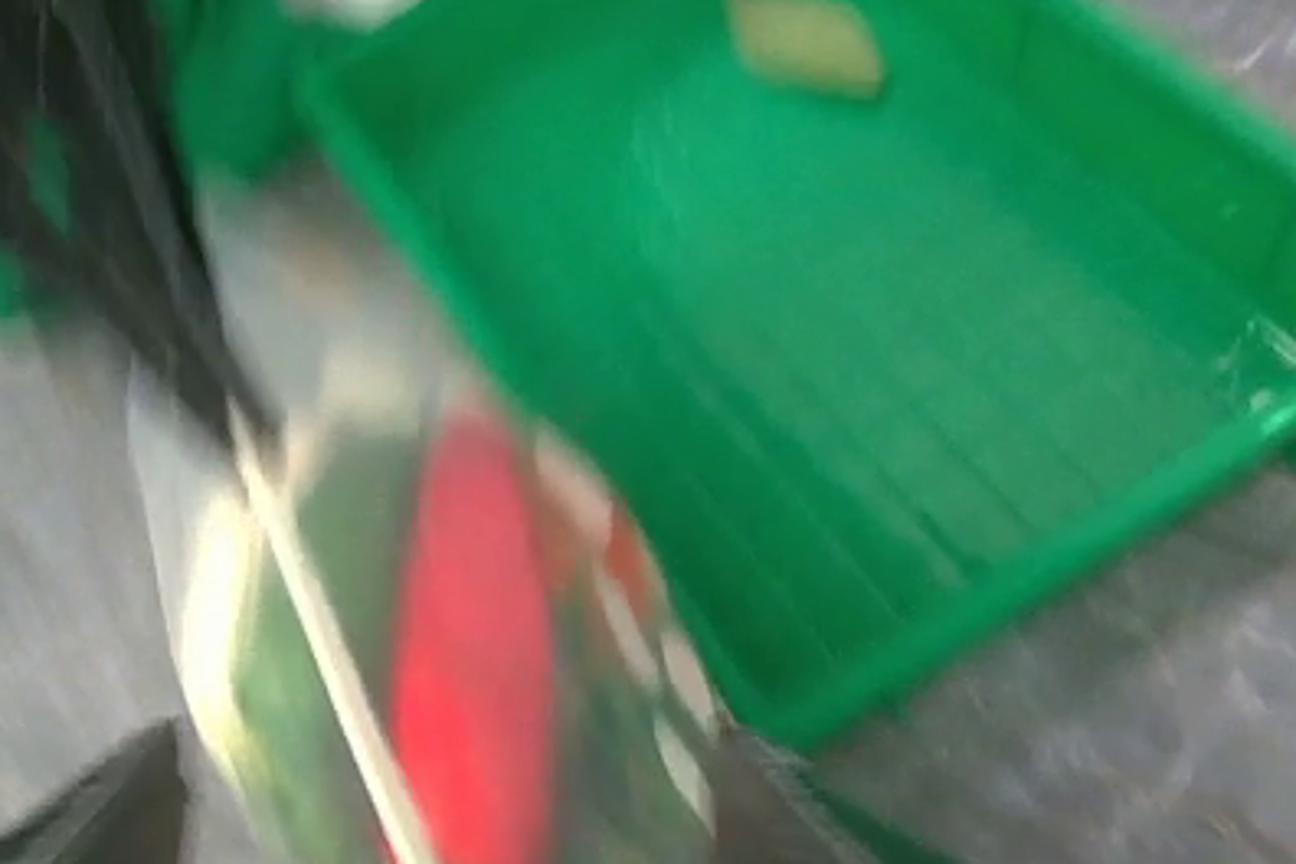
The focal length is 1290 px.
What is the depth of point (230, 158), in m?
0.597
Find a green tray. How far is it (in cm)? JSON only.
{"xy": [898, 358], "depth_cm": 46.7}
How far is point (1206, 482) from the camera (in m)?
0.352
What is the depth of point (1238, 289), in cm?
43.1
